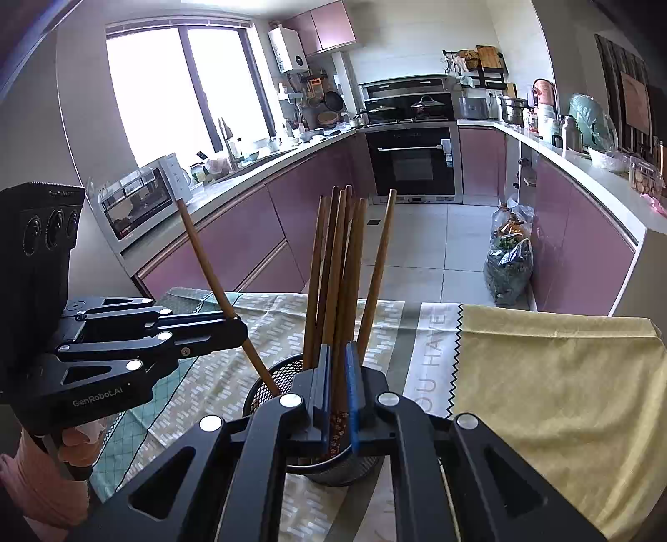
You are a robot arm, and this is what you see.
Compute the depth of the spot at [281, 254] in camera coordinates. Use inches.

50.3 in

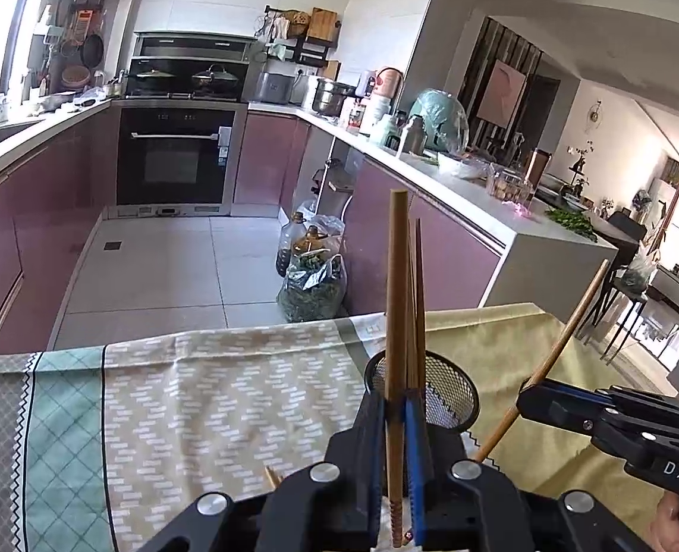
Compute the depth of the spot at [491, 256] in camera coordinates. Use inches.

32.6 in

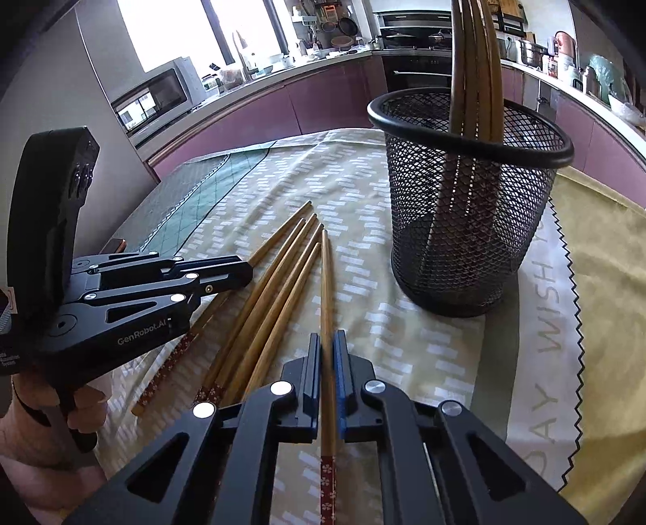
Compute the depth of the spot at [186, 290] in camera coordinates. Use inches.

4.6 in

